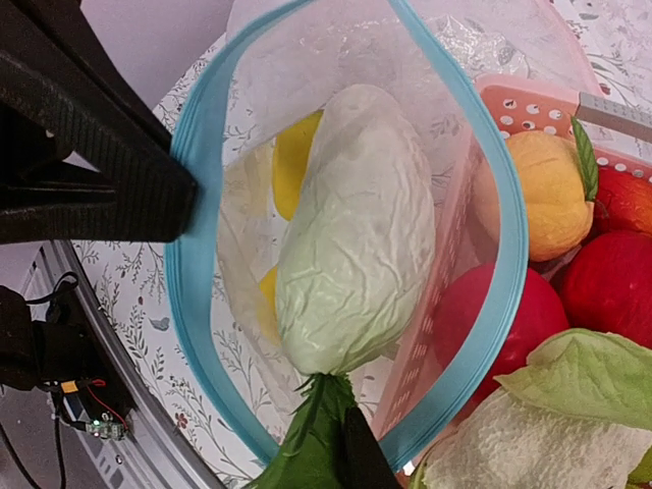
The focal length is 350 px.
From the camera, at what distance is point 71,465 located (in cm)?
28.0

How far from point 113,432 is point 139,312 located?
12.6cm

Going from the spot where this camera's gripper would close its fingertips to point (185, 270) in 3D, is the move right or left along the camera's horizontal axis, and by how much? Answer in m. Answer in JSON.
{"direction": "left", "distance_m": 0.034}

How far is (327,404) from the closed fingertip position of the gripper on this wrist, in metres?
0.01

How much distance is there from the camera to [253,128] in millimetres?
325

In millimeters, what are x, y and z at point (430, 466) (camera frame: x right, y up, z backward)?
(44, -95, -122)

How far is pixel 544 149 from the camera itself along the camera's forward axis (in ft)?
0.51

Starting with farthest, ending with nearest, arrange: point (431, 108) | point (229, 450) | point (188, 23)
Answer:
point (188, 23), point (431, 108), point (229, 450)

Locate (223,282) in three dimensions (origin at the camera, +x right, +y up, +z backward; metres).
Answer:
(-0.087, -0.033, -0.282)

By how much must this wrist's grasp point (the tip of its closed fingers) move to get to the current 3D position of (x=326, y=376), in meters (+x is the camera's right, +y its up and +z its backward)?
(-0.002, 0.014, -0.001)

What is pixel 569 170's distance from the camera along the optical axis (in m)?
0.14

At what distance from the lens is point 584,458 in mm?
79

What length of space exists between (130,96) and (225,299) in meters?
0.23

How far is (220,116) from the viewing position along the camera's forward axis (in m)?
0.07

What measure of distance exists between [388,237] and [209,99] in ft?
0.19

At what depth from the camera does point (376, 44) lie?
31.0 cm

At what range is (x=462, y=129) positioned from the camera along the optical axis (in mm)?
256

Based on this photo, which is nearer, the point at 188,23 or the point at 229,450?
the point at 229,450

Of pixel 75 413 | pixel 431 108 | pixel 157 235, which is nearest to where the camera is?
pixel 157 235

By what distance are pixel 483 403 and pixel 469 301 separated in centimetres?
6.1

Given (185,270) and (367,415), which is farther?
(367,415)

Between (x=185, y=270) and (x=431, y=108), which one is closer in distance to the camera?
(x=185, y=270)

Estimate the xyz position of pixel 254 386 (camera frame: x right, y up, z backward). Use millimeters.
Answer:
(-57, -111, -249)

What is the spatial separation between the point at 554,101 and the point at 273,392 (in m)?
0.27

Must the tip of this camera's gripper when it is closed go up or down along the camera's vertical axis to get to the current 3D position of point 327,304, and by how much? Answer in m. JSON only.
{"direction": "up", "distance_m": 0.036}

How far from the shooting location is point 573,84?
23.3cm
